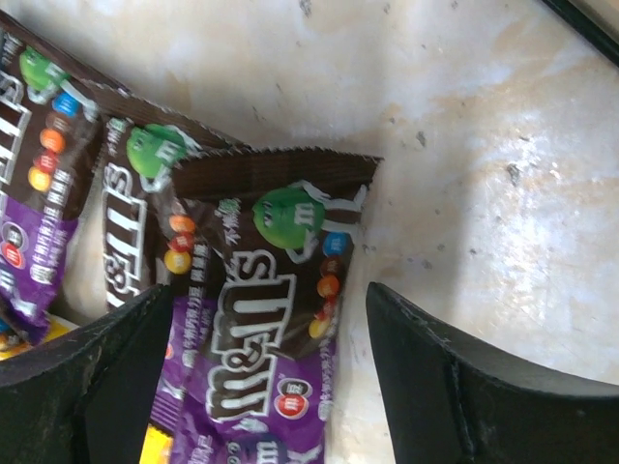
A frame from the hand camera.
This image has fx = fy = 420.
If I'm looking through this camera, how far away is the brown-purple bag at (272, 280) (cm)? 13 centimeters
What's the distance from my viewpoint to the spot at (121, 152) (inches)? 5 inches
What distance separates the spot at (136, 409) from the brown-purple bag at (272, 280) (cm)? 5 centimeters
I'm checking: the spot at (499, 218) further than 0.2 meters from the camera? no
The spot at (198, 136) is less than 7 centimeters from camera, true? no
